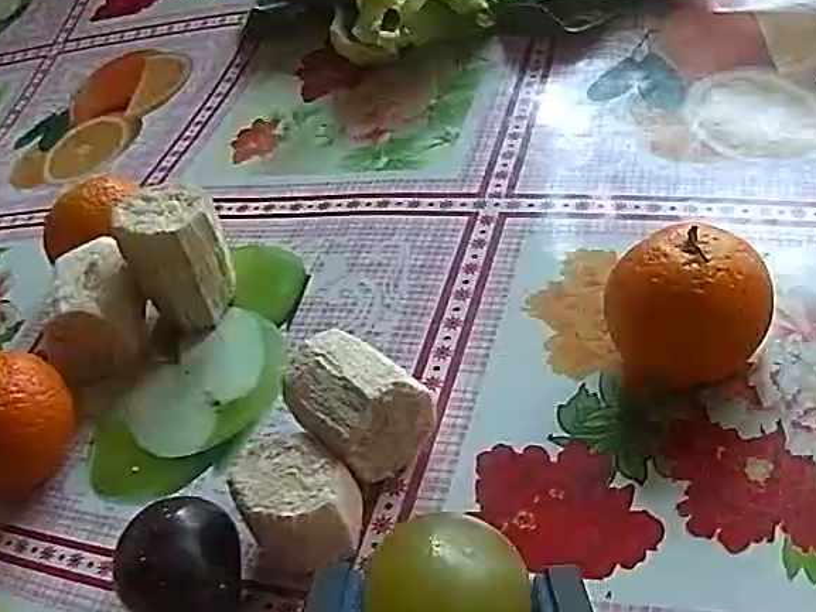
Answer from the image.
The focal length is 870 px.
Work out the camera-relative left/right, up/down and forward/back move that takes the chunk at column 350, row 396 to the spot where the small green round fruit at column 444, row 581 is. Measure in millimetres. Answer: right: 18, then down: 23, then back: 56
Compared with 8.4 mm, is the chunk at column 350, row 396 wider? Answer: Yes
